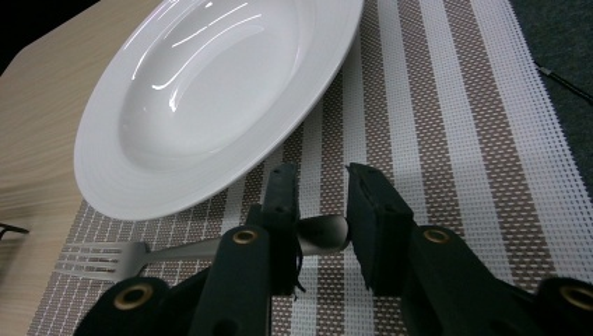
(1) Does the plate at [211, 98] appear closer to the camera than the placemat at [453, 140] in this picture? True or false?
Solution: false
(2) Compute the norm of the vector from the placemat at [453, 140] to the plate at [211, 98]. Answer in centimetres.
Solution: 15.6cm
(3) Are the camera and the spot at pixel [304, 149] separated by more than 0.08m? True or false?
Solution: true
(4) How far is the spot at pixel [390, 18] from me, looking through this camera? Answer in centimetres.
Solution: 17.3cm
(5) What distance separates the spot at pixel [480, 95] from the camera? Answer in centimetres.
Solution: 12.9cm
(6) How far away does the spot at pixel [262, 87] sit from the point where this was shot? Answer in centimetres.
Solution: 19.1cm
